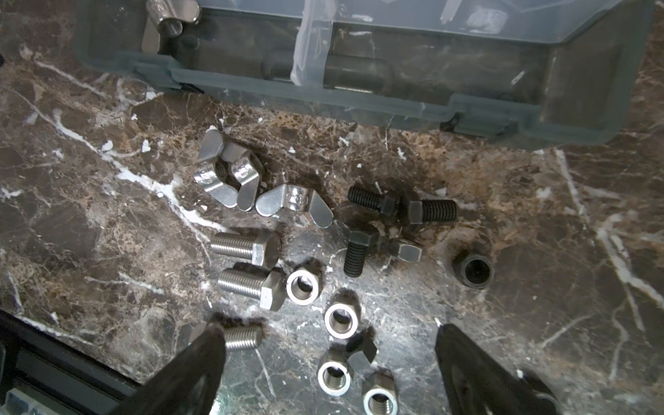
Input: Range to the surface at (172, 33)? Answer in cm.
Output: 17.8 centimetres
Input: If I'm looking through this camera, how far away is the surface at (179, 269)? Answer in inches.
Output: 7.7 inches
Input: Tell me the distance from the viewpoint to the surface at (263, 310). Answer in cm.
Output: 18.5 centimetres
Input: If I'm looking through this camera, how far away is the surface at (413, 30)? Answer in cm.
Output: 15.7 centimetres
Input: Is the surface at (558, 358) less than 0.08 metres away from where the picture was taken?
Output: no
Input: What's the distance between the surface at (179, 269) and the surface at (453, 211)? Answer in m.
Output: 0.215 metres
